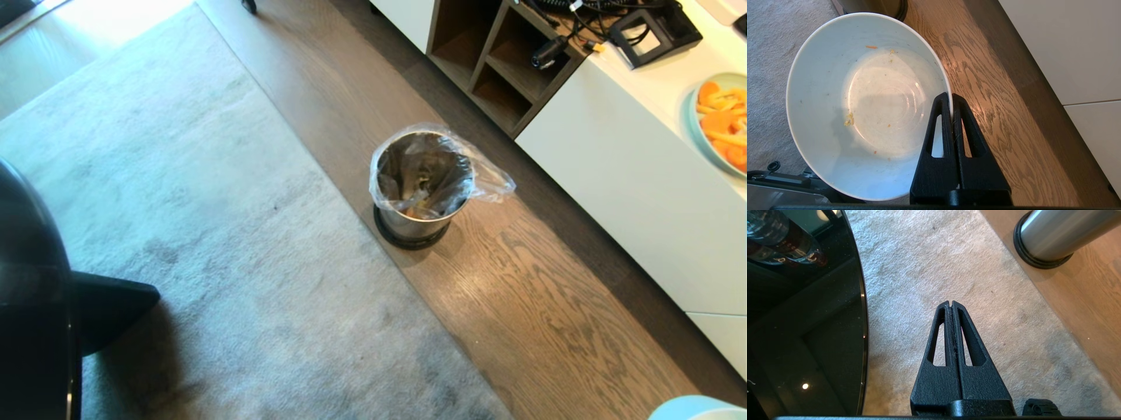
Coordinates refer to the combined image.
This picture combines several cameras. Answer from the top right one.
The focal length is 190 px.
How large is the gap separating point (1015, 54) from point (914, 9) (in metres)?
0.401

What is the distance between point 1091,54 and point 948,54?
0.406 meters

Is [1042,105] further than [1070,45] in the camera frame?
Yes

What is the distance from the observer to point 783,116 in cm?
63.9

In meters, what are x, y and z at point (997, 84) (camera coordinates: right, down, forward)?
(0.226, -0.079, 0.668)

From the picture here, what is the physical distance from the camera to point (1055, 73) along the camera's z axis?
51.0cm

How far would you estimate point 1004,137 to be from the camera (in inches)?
25.81

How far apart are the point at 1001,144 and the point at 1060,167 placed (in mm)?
224

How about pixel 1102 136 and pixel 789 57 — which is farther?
pixel 789 57

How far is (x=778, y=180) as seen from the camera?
411 mm

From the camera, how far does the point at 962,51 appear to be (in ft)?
2.221

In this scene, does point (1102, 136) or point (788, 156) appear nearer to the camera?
point (1102, 136)

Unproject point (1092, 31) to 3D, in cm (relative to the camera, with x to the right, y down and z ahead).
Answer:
(30.9, -14.6, 36.3)

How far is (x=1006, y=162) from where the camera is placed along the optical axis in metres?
0.653

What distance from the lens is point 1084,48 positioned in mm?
395

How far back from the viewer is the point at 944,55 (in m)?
0.674

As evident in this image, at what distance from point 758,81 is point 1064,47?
3.099 feet

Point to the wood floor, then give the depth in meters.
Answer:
(995, 116), 0.660 meters

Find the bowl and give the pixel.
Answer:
[863,105]
